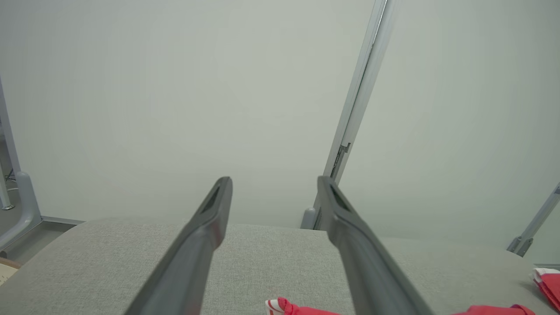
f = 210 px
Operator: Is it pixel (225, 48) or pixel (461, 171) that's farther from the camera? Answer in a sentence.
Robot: Given pixel (225, 48) and pixel (461, 171), the farther one from the lens is pixel (461, 171).
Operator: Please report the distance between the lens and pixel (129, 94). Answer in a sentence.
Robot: In this image, the depth of pixel (129, 94) is roughly 56 centimetres.
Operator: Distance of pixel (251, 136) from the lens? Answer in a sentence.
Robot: The estimated depth of pixel (251, 136) from the camera is 64 centimetres.
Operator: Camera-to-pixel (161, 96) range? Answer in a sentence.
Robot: Pixel (161, 96) is at a depth of 57 centimetres.
